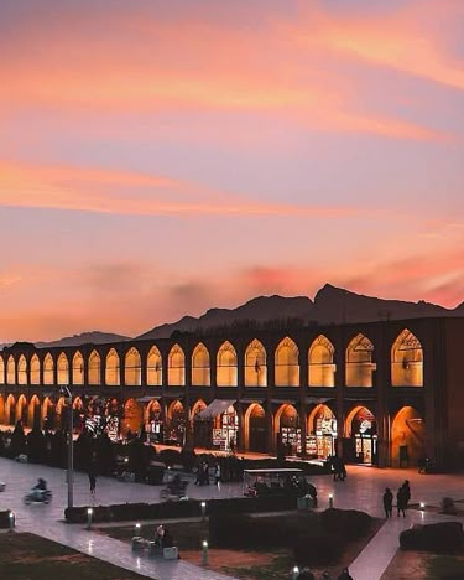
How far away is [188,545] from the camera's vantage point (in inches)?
1048

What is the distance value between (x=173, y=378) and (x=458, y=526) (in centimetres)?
3854

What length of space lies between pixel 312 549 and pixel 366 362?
86.9 feet

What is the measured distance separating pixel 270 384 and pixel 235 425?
432cm

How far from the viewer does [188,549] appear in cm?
2611

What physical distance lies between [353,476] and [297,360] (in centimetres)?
1078

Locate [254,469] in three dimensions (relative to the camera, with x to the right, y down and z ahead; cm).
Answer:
(98, 805, 4282)

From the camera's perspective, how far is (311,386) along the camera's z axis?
174 feet

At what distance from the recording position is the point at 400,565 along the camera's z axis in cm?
2430

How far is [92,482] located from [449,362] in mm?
18840

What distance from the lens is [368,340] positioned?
50.5 meters

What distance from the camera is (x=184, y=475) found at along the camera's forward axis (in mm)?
45654

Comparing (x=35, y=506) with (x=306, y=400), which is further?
(x=306, y=400)

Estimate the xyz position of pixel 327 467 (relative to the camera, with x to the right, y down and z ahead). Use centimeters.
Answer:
(448, 844, 4546)

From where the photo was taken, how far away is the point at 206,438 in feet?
197

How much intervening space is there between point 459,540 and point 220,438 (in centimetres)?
3278

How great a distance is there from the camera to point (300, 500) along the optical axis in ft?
112

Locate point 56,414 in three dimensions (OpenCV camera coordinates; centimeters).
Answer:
(-1427, 1015, 7647)

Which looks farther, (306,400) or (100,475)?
(306,400)

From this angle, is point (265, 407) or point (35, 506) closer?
point (35, 506)

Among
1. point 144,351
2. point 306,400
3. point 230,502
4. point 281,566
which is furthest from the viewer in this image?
point 144,351

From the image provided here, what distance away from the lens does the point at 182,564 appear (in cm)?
2402

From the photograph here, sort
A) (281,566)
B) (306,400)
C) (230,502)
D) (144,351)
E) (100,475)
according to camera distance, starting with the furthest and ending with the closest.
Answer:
(144,351) > (306,400) > (100,475) > (230,502) > (281,566)
